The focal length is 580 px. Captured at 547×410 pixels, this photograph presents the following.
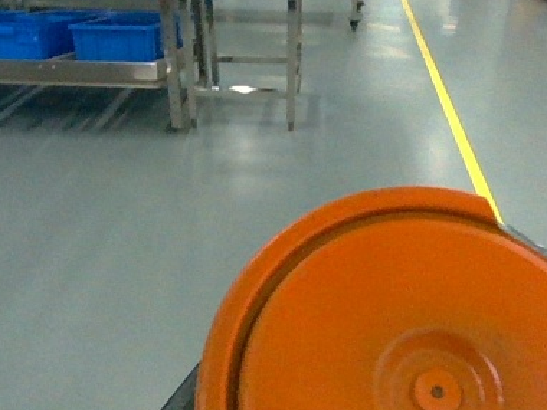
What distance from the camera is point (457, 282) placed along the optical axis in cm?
6.8

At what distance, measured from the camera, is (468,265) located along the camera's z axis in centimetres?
6.7

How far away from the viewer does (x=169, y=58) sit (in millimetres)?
2548

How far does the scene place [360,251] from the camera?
6.9 cm

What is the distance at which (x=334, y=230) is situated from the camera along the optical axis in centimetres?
7.1

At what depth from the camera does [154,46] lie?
2.48m

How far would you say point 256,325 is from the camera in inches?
2.74

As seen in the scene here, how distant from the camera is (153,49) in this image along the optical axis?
8.113 feet

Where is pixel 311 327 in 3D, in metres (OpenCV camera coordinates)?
(0.005, 0.015, 0.069)

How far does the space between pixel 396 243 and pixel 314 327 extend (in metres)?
0.01

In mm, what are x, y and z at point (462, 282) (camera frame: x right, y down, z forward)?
(22, 9, 67)

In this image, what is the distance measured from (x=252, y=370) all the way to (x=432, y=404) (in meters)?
0.02

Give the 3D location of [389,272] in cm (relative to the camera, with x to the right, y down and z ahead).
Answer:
(1.4, 0.8, 6.8)

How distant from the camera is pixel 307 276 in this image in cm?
7.0

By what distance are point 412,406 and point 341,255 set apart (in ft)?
0.07

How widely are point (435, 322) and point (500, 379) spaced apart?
10 millimetres

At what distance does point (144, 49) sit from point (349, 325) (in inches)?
99.65
